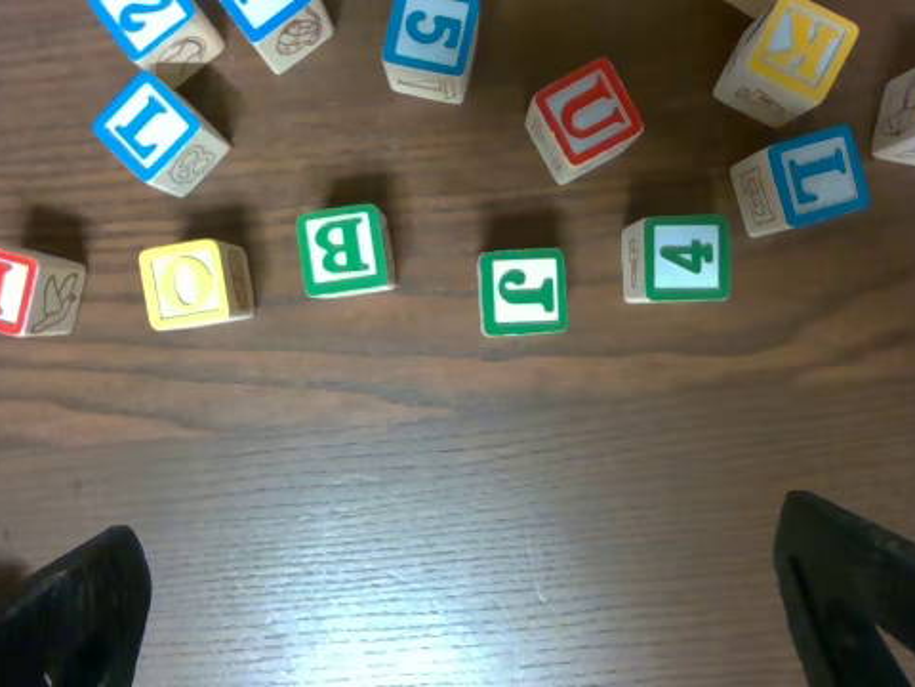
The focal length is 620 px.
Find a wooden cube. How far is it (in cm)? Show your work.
Position in the image: (18, 287)
Edge pixels: (8, 335), (26, 251)
Apparent size = sqrt((26 - 8)^2 + (335 - 251)^2) = 86 px
Real size ≈ 3.2 cm
Distance = focal length * real size / apparent size = 620 * 3.2 / 86 = 23.1 cm
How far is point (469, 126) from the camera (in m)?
0.248
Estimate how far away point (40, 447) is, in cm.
25.9
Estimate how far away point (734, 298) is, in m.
0.248
